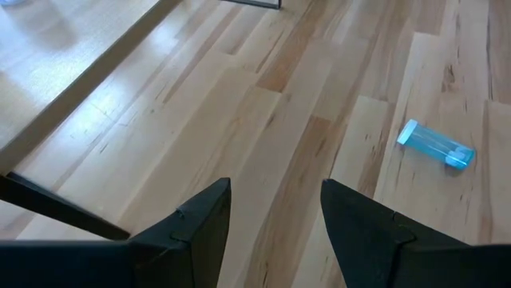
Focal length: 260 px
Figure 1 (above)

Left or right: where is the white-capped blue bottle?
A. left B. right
B.
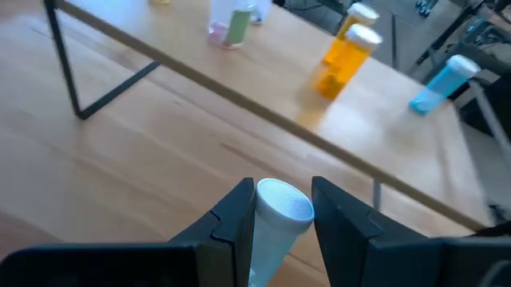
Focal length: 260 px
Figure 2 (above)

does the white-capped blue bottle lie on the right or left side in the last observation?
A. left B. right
B.
